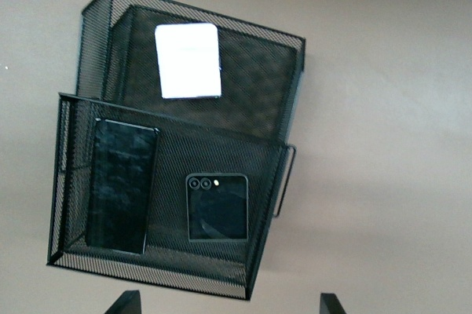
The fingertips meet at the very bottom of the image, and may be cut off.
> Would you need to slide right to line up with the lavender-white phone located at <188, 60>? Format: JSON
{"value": false}
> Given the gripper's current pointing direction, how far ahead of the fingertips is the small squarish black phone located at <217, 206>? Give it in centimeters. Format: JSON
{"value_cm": 19.4}
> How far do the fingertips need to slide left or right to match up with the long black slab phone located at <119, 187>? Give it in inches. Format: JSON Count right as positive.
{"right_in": -5.6}
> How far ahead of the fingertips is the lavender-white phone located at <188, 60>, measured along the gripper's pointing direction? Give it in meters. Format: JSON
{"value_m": 0.273}
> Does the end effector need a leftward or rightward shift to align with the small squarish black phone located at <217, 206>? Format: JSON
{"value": "left"}
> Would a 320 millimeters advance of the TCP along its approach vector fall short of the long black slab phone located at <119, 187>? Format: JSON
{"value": false}
